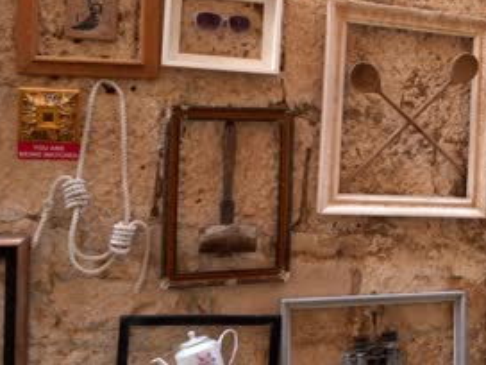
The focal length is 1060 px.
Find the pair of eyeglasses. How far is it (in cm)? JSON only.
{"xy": [220, 22], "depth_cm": 265.3}
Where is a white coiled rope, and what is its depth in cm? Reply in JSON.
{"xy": [83, 201], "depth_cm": 250.9}
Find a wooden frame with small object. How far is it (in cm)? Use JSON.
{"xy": [336, 113], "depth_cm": 272.7}
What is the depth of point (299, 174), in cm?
272.2
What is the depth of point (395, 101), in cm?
282.7
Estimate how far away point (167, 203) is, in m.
2.592
